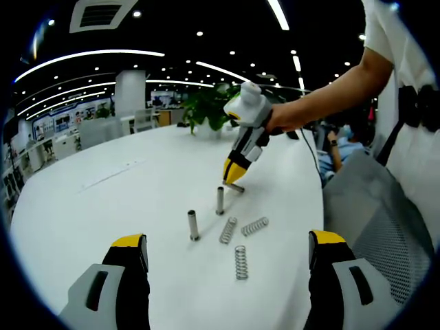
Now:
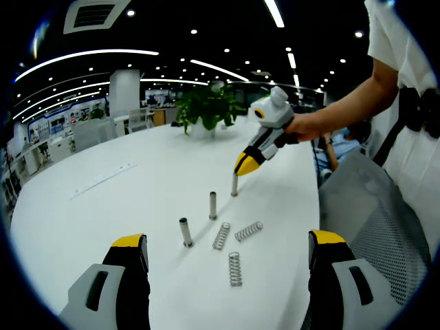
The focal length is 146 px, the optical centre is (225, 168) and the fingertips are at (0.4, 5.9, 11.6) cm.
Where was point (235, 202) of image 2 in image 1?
[241, 198]
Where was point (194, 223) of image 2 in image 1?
[200, 218]
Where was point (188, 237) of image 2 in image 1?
[195, 230]
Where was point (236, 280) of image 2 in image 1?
[242, 273]
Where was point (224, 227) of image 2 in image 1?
[230, 221]
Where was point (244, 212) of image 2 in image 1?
[250, 208]
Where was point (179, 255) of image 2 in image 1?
[186, 248]
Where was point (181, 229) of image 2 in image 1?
[189, 222]
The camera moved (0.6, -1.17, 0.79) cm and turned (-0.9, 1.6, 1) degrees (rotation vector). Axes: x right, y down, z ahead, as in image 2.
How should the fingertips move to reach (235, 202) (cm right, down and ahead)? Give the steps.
Match in image 1: (241, 198)
Lens distortion: small
With the camera's turn undone = (241, 198) rotated by (0.9, -1.6, -1) degrees = (237, 195)
Parallax in y = 195 - 202 = -7 px, too small to triangulate
Depth by eye: about 31.5 cm
Right of the camera: about 2.2 cm
Down from the camera: about 7.6 cm
From the fingertips = (right, down, depth) - fingertips = (2.2, 7.6, 31.5) - (0.4, 5.9, 11.6) = (1.8, 1.7, 19.9) cm
Is that point where the fingertips would close? no
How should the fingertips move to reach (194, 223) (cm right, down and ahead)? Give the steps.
Match in image 1: (200, 218)
Lens distortion: small
With the camera's turn undone = (200, 218) rotated by (0.9, -1.6, -1) degrees = (197, 216)
Parallax in y = 216 - 223 = -7 px, too small to triangulate
Depth by eye: about 25.1 cm
Right of the camera: about -5.8 cm
Down from the camera: about 10.3 cm
From the fingertips = (right, down, depth) - fingertips = (-5.8, 10.3, 25.1) - (0.4, 5.9, 11.6) = (-6.2, 4.4, 13.5) cm
Is that point where the fingertips would close? no
